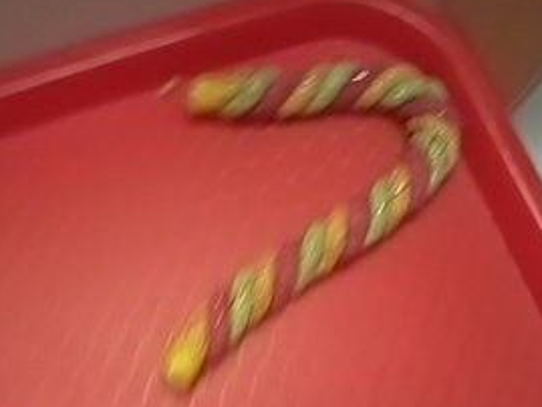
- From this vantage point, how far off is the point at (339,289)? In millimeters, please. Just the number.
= 247
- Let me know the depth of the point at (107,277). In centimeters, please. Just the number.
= 23.7
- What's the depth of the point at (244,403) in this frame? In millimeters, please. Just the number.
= 226
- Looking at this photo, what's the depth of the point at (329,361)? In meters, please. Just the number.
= 0.235
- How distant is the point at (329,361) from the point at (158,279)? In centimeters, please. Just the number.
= 6.9
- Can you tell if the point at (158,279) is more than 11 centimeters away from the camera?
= yes
